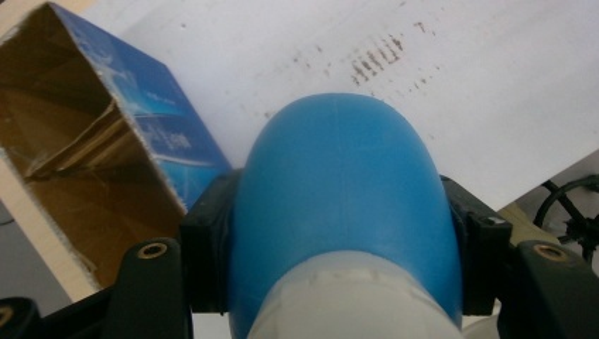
Q1. Estimate how far from the lens the spot at pixel (541, 103) is.
A1. 14.3 inches

Q2. Do you think the spot at pixel (19, 27) or the spot at pixel (449, 95) is closer to the camera?
A2. the spot at pixel (19, 27)

Q3. Tell me if the spot at pixel (99, 58) is farther away than the spot at pixel (283, 43). Yes or no?
A3. no

Q4. What is the direct line distance between the spot at pixel (99, 58) and the spot at pixel (397, 30)?
A4. 12.4 inches

Q5. Who is nearer to the camera, the spot at pixel (126, 81) or the spot at pixel (397, 30)?
A5. the spot at pixel (126, 81)

